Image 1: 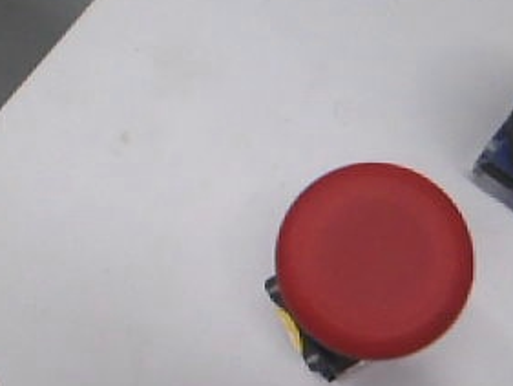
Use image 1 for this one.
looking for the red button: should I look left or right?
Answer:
Right
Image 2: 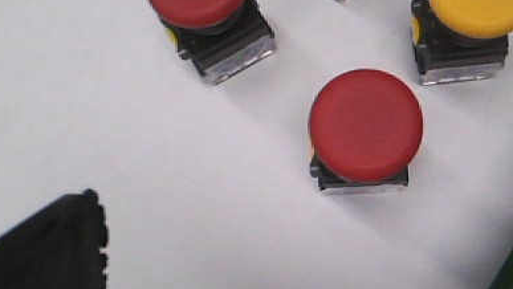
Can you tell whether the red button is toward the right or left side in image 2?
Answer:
Right
